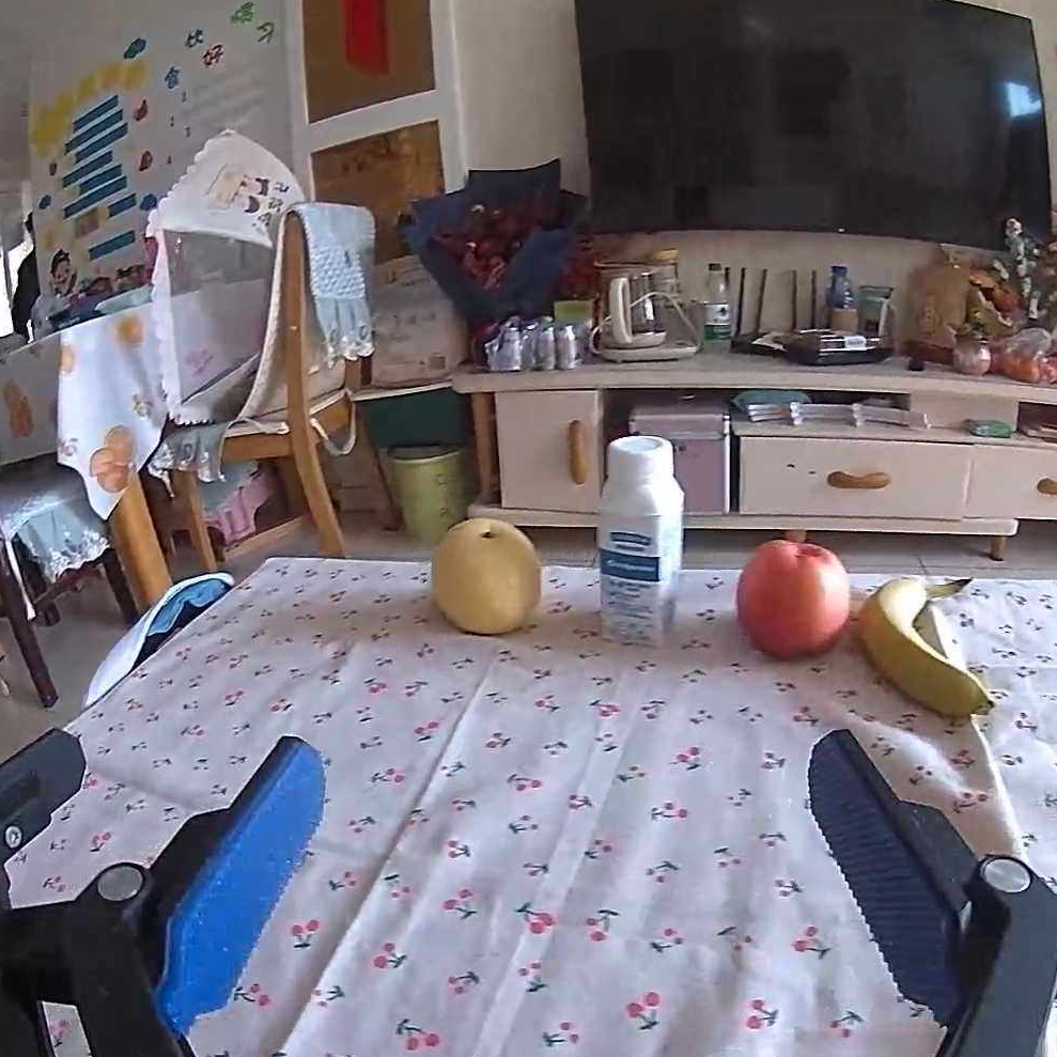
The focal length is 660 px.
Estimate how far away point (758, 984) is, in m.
0.22
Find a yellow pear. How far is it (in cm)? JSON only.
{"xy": [485, 574], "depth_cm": 45.1}
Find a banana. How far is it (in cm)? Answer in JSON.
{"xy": [921, 647], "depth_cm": 36.1}
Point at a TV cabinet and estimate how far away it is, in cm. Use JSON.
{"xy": [782, 456], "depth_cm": 139.1}
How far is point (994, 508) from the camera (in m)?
1.33
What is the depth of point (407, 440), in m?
1.67
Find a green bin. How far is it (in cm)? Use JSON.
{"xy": [432, 494], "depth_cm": 167.1}
